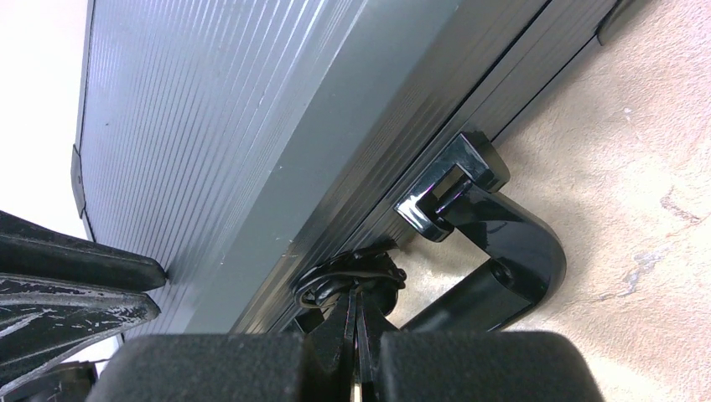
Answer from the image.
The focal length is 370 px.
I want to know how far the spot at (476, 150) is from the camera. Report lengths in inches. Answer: 4.3
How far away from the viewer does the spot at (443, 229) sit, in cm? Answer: 12.5
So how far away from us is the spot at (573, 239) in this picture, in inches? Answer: 5.4
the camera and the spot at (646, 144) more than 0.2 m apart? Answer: no
